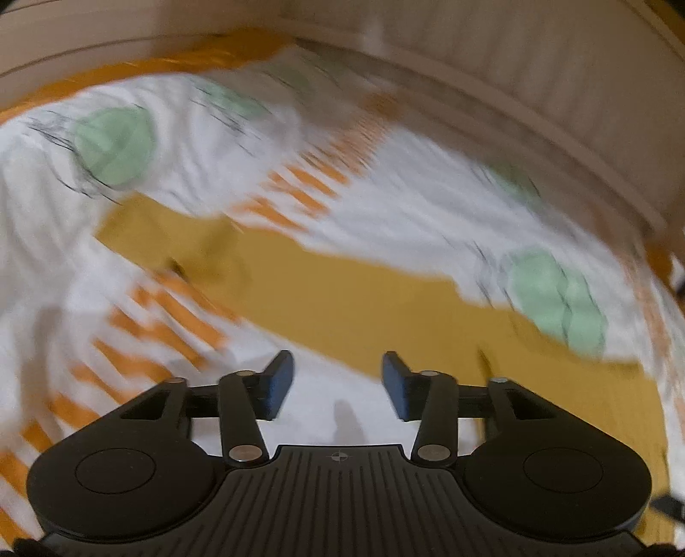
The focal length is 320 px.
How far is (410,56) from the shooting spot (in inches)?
31.94

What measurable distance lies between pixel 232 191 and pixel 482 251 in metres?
0.331

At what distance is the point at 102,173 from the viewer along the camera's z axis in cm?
22.9

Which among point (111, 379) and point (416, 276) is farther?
point (416, 276)

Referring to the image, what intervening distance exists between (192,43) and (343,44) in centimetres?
51.8

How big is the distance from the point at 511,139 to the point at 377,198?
0.816 meters

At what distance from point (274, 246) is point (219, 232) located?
5.3 cm

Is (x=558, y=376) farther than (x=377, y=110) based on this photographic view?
No

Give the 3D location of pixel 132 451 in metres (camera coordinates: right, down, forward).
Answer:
(-0.046, 0.037, 0.053)

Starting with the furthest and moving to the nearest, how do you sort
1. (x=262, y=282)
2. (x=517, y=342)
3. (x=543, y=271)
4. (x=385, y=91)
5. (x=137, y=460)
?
(x=385, y=91) > (x=543, y=271) > (x=517, y=342) > (x=262, y=282) > (x=137, y=460)

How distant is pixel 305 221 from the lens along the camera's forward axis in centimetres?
33.3

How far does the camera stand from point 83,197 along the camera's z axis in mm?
206

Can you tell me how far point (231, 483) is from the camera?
0.165 ft

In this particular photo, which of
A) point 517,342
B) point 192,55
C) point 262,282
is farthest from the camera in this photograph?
point 192,55

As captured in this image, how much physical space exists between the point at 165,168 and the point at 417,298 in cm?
30.4

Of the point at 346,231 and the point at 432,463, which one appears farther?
the point at 346,231

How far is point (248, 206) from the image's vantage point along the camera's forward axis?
0.328 m

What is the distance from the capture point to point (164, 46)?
0.468 m

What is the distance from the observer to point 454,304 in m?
0.288

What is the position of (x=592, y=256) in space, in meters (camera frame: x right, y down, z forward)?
(0.582, -0.068, 0.555)

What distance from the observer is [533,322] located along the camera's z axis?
1.136 ft

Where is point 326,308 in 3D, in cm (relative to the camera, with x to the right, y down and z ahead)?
(-0.9, 1.8, 25.5)

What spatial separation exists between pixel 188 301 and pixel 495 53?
3.700ft
